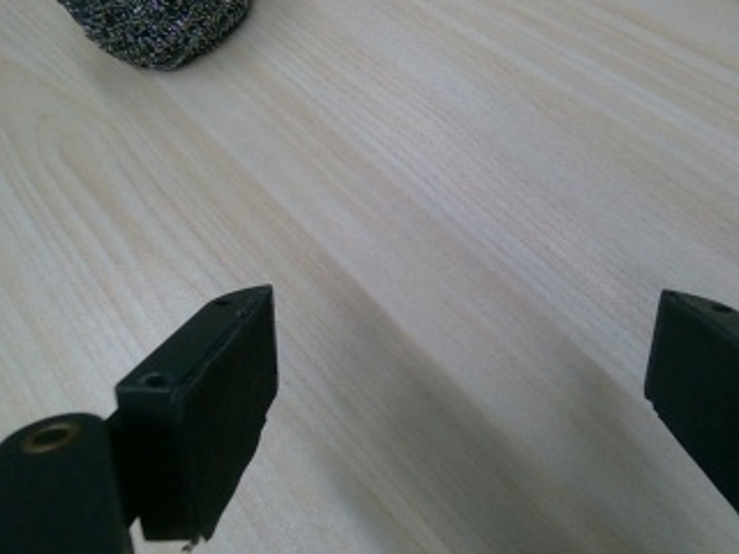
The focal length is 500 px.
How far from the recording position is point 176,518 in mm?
68

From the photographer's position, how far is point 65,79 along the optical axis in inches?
7.34

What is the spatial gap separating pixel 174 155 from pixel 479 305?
0.354ft

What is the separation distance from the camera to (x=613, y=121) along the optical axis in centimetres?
13.8

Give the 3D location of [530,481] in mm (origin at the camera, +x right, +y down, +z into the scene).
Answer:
(37, 47, 113)

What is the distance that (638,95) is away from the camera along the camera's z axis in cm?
13.9

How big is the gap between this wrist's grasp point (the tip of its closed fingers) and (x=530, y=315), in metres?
0.027

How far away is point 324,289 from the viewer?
0.457 feet

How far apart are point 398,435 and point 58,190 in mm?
134

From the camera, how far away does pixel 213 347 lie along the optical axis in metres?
0.075

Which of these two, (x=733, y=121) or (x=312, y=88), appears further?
(x=312, y=88)

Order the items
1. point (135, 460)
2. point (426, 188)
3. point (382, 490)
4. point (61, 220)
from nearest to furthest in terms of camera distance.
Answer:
1. point (135, 460)
2. point (382, 490)
3. point (426, 188)
4. point (61, 220)

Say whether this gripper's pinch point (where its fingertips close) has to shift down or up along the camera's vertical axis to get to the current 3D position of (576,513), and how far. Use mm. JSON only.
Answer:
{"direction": "down", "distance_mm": 47}

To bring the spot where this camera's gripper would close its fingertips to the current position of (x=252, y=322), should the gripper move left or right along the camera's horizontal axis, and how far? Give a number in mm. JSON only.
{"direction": "left", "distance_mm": 38}

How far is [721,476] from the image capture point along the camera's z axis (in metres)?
0.071

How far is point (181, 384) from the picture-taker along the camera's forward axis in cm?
6.5

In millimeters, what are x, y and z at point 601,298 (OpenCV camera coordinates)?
(59, 6, 123)

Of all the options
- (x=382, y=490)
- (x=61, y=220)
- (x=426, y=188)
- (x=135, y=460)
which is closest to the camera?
(x=135, y=460)

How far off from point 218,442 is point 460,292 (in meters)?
0.076

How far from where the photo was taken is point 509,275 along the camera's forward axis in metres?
0.130

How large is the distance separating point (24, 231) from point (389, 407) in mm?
129

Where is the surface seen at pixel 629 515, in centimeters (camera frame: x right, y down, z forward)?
(5.8, 5.3, 10.7)

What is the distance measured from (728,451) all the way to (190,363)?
0.257 feet

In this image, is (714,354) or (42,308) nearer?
(714,354)

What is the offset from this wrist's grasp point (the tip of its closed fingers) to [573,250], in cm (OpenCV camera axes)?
(3.5, -1.3, 1.7)

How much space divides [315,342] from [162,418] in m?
0.071

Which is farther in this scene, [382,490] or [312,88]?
[312,88]
